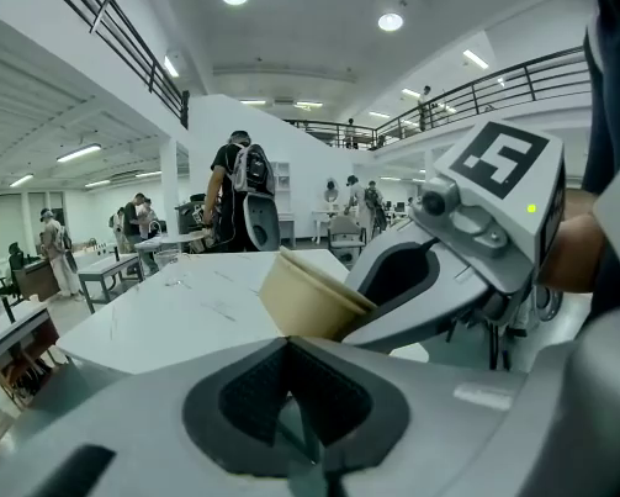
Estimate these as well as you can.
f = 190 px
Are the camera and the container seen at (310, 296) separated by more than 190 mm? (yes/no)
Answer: no
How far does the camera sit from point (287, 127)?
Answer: 4062 mm
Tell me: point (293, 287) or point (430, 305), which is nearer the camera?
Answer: point (430, 305)
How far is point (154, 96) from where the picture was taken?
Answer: 1821 mm
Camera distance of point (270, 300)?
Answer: 149 mm
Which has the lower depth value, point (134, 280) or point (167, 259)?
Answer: point (167, 259)
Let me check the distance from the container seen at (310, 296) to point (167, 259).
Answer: 525 mm
